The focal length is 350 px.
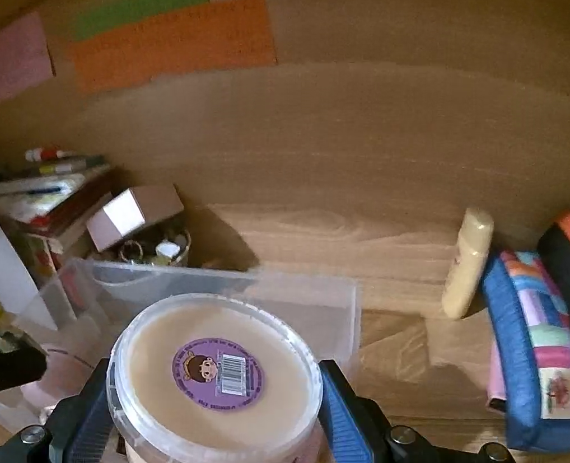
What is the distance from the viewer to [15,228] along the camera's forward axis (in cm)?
24.0

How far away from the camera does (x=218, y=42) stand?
260mm

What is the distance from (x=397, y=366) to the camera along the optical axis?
10.10 inches

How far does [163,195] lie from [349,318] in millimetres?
210

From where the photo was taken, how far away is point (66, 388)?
0.530ft

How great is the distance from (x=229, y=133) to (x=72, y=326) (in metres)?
0.231

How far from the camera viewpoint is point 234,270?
1.234 feet

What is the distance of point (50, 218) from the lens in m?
0.251

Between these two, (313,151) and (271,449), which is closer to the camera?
(271,449)

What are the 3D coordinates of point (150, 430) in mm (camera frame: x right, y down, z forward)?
(-35, 53, 76)

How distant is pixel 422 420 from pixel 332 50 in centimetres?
28.6

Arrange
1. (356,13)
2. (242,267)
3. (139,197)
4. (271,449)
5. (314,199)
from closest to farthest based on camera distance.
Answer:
(271,449) → (356,13) → (139,197) → (314,199) → (242,267)

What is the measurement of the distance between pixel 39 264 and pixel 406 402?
0.360m

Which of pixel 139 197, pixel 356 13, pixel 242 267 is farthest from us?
pixel 242 267

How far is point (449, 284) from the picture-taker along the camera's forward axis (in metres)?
0.293

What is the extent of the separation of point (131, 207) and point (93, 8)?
21.0 centimetres

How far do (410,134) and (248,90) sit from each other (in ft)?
0.460

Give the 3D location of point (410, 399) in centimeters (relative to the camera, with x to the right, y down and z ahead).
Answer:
(10.1, 12.1, 22.9)

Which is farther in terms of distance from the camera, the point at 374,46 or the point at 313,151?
the point at 313,151

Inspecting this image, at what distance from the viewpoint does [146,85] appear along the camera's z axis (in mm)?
288

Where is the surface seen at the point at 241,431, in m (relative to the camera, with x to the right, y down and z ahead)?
(-0.011, 0.057, 0.086)

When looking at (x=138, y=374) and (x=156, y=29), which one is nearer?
(x=138, y=374)

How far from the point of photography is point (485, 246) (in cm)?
24.6
